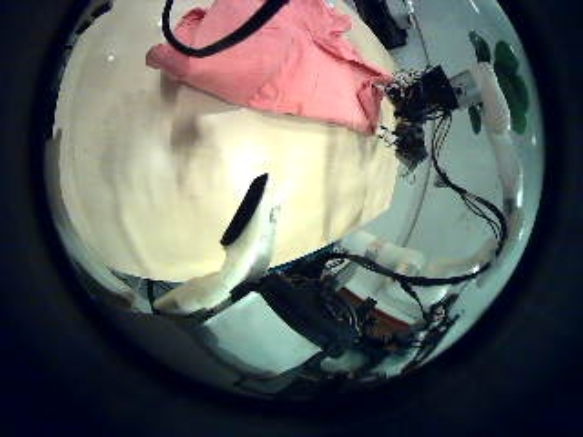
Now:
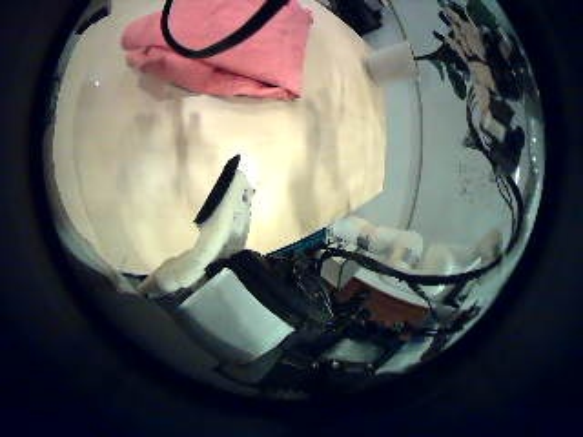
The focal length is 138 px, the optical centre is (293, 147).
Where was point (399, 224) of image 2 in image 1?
[394, 239]
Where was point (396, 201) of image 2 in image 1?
[393, 216]
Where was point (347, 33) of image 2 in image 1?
[376, 47]
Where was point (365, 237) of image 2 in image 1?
[373, 252]
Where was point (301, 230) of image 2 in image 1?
[313, 244]
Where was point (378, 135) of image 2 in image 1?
[389, 153]
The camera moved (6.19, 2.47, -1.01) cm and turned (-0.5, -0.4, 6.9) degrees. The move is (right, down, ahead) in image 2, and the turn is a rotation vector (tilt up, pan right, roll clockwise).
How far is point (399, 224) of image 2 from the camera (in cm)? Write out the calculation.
In image 1: (394, 239)
Lens distortion: too large to triangulate
Estimated depth ≈ 87.7 cm
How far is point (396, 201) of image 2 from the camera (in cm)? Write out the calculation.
In image 1: (393, 216)
Lens distortion: too large to triangulate
Estimated depth ≈ 92.5 cm
